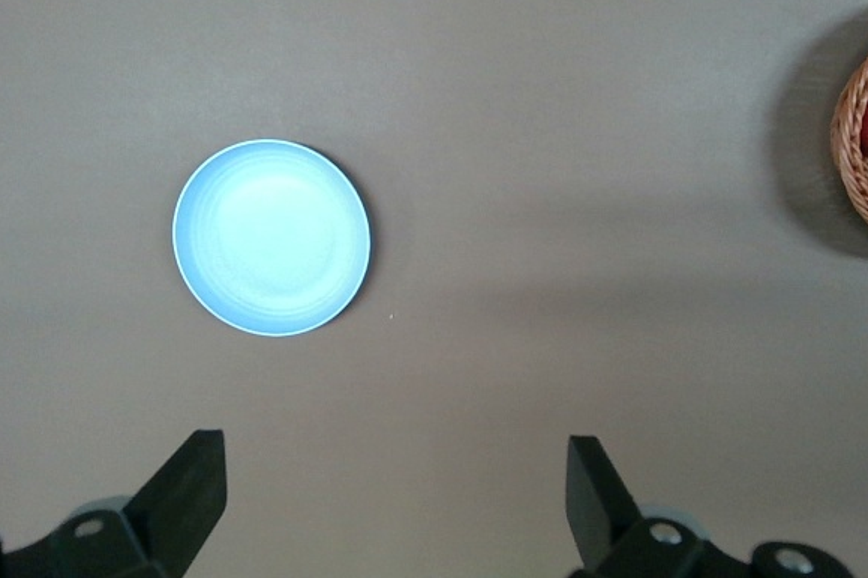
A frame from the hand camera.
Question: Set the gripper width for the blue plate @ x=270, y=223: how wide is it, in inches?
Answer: 8 inches.

